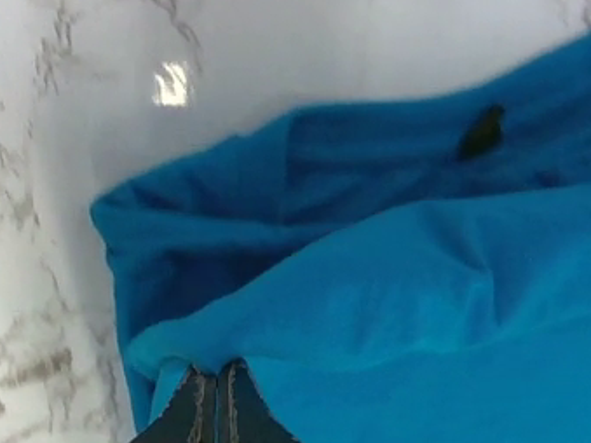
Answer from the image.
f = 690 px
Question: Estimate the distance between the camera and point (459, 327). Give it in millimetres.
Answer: 190mm.

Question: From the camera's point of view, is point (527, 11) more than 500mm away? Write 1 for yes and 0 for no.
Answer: 0

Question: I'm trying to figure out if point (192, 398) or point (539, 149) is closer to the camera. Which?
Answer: Point (192, 398).

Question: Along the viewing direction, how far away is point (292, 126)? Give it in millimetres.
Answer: 225mm.

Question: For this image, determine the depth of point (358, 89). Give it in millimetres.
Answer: 234mm.

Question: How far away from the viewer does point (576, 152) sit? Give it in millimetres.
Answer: 268mm.

